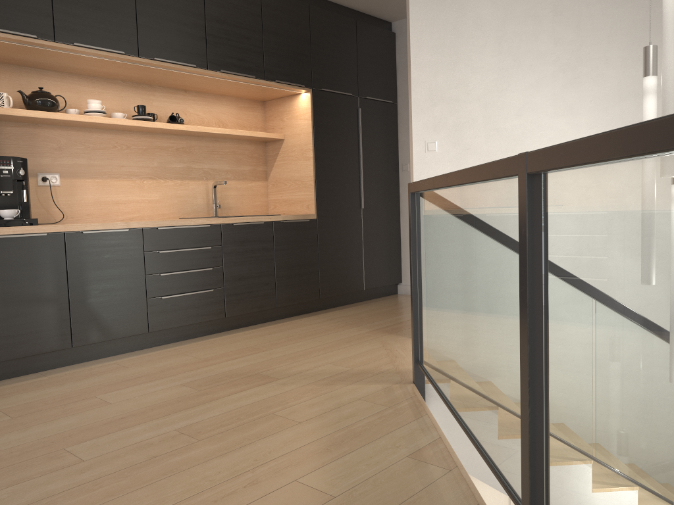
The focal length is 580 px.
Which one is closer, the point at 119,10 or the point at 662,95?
the point at 662,95

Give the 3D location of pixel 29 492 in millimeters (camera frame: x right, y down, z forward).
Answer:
(-999, 782, 1898)

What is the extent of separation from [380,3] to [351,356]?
334 centimetres

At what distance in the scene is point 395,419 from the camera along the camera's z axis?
2.44 m

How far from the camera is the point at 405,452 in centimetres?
211

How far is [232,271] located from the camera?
433 centimetres

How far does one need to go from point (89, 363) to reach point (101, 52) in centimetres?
189

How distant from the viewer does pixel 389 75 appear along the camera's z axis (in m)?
5.68

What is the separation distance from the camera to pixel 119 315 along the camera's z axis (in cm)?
369

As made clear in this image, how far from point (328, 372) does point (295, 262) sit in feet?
5.75

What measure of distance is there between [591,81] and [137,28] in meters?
2.96

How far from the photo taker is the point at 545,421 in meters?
1.32

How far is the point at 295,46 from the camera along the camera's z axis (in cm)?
475

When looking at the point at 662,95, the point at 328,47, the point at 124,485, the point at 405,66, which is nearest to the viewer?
the point at 124,485

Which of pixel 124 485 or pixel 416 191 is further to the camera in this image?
pixel 416 191

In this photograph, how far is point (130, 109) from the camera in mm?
4335

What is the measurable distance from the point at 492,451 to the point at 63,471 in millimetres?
1465

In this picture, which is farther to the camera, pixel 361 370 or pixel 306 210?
pixel 306 210

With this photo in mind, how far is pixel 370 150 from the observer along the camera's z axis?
18.0 ft

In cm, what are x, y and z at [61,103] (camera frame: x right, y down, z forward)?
(-187, -101, 397)

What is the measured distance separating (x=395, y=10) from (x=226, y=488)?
4.71 m

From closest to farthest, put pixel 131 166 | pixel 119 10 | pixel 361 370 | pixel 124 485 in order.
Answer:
pixel 124 485
pixel 361 370
pixel 119 10
pixel 131 166

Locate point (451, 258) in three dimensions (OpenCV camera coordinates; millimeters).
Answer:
(421, 23, 2139)
